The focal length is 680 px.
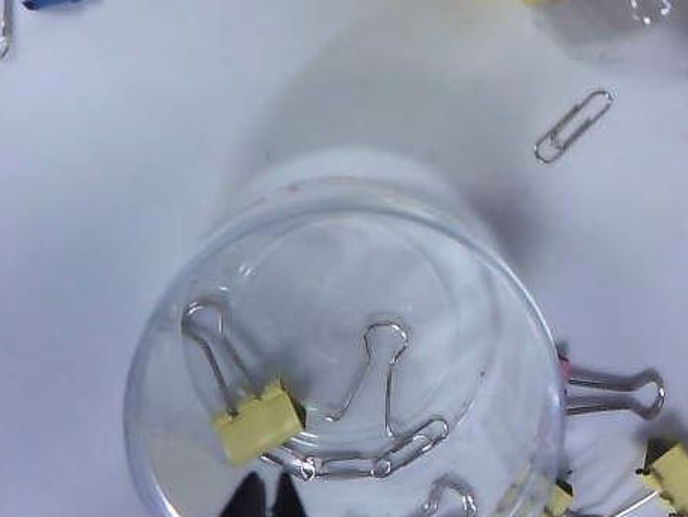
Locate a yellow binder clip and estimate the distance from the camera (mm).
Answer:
(256, 422), 210 mm

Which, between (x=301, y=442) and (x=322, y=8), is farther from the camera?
(x=301, y=442)

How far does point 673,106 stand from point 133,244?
0.171 m

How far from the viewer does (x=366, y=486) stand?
229 millimetres

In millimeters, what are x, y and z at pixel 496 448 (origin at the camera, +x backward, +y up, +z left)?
(-228, -61, -49)

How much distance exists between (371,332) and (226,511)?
0.134 meters

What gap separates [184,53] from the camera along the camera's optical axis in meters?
0.200

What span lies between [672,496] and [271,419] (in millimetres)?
129

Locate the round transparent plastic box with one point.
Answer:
(345, 376)

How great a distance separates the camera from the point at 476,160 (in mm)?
210

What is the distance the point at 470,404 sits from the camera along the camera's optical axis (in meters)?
0.225

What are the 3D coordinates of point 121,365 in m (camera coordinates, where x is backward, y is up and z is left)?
(-0.218, -0.033, 0.070)

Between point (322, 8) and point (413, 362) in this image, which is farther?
point (413, 362)

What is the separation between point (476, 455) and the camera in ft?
0.748

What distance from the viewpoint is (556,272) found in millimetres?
217

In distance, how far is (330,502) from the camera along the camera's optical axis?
0.229 metres

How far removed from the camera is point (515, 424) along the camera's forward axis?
0.226m

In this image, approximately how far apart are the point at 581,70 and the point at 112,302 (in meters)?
0.161
